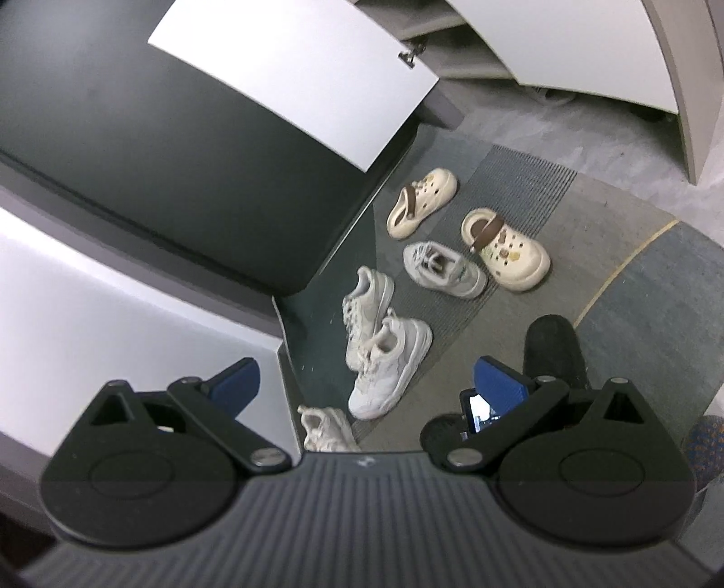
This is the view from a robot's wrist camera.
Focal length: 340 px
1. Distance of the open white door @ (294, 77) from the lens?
78.2cm
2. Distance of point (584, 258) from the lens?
54.7cm
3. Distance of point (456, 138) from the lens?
98.9cm
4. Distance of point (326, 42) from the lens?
74.8cm
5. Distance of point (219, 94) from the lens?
87.8cm
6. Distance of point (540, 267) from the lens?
57.4cm
